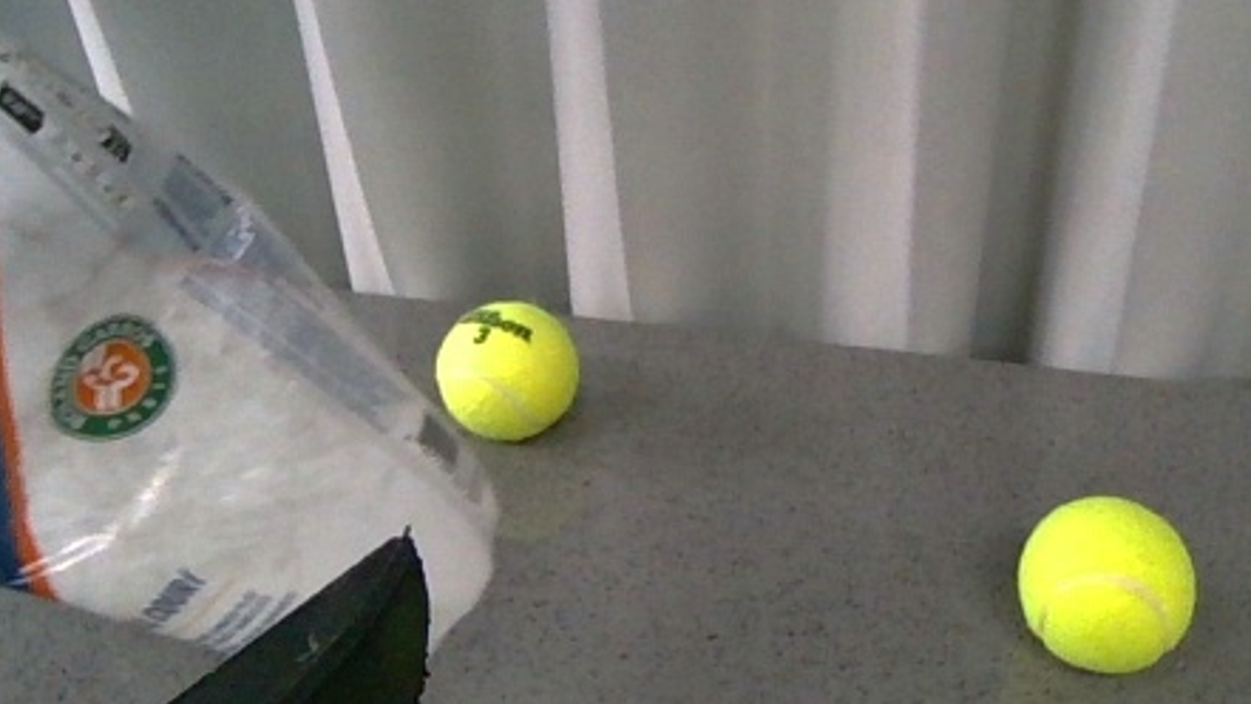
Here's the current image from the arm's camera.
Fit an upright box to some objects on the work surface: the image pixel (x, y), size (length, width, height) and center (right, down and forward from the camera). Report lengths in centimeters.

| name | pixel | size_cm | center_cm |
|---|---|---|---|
| yellow tennis ball | [1104, 583] | [6.3, 4.2, 6.3] | [18.5, 10.0, 42.2] |

